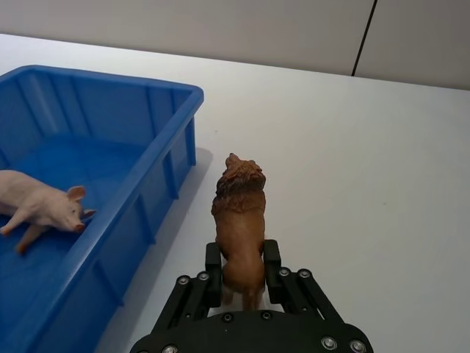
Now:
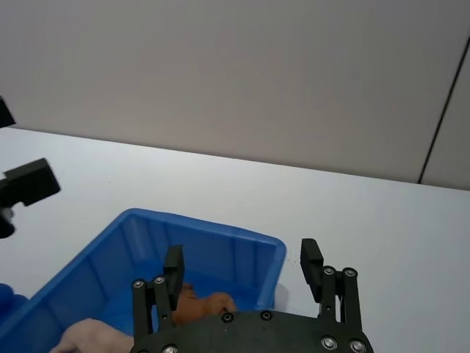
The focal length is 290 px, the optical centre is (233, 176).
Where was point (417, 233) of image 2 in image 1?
[344, 112]
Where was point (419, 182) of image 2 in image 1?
[353, 74]
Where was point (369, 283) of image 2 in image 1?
[294, 148]
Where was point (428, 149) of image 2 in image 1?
[362, 37]
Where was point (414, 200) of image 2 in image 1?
[345, 88]
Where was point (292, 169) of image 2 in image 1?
[229, 64]
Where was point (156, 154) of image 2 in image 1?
[80, 50]
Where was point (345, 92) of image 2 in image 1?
out of view
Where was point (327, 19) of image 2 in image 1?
out of view
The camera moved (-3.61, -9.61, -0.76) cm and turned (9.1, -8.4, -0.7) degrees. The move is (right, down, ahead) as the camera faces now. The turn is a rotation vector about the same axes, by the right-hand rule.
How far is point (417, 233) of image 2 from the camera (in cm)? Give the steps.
In image 1: (344, 112)
Lens distortion: small
Corrected for the turn = (344, 112) rotated by (-9.1, 8.4, 0.7) degrees = (393, 158)
Shift in y = 158 - 233 = -75 px
Pixels from centre = 158 - 176 = -18 px
Depth = (focal length · move down - pixels from centre · move ahead) / shift = (290 · (-9.61) - (-18) · (-0.76)) / (-75) = (-2786.9 - 13.68) / (-75) = -2800.58 / (-75) = 37.3 cm
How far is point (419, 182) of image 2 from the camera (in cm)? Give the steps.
In image 1: (353, 74)
Lens distortion: small
Corrected for the turn = (353, 74) rotated by (-9.1, 8.4, 0.7) degrees = (401, 120)
Shift in y = 120 - 182 = -62 px
Pixels from centre = 120 - 176 = -56 px
Depth = (focal length · move down - pixels from centre · move ahead) / shift = (290 · (-9.61) - (-56) · (-0.76)) / (-62) = (-2786.9 - 42.56) / (-62) = -2829.46 / (-62) = 45.6 cm
